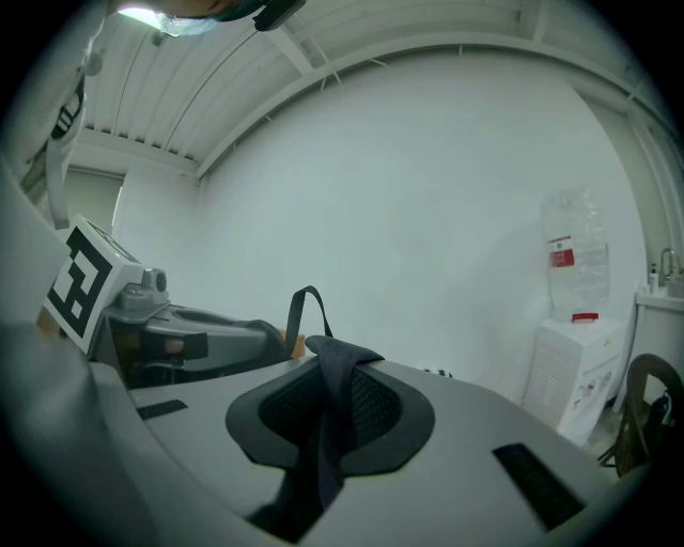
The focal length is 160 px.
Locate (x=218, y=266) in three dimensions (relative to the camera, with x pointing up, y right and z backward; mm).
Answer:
(64, -1264, -1478)

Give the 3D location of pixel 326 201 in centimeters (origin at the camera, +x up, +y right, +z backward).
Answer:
(42.2, -7.3, -91.1)

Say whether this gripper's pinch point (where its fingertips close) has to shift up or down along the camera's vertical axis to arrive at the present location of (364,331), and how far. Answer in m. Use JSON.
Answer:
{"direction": "down", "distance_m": 0.249}

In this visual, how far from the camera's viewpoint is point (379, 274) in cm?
76.9

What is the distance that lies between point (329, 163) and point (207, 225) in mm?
1777

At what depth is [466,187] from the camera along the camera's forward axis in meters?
0.58

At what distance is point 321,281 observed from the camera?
35.94 inches

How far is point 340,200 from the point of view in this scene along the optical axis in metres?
0.87

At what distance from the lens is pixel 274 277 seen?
108.2 cm

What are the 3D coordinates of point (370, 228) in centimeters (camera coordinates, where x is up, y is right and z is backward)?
(22.5, 15.9, -79.4)

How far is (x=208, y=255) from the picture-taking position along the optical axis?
5.297ft

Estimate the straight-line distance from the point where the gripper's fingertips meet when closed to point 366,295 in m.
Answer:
0.71

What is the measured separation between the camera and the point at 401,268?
0.72 metres

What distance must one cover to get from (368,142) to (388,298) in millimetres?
897

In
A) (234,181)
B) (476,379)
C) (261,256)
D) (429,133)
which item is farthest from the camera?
(234,181)

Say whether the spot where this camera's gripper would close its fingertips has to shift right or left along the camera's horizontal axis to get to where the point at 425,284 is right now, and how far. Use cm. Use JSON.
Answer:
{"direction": "right", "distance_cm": 39.7}

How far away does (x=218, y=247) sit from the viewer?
1499mm

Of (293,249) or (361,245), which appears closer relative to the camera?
(361,245)

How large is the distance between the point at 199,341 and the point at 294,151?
139.9 centimetres

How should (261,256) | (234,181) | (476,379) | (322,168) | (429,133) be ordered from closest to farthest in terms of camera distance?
(476,379), (429,133), (322,168), (261,256), (234,181)

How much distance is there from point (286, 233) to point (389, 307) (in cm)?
78.6

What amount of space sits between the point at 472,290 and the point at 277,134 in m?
1.86

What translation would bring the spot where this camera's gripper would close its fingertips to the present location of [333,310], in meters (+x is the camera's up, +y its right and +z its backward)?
(-0.154, -0.020, -0.768)

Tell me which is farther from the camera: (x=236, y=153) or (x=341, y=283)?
(x=236, y=153)

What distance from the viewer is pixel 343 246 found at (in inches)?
33.77

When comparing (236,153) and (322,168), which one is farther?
(236,153)

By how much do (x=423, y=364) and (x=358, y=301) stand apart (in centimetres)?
44.8
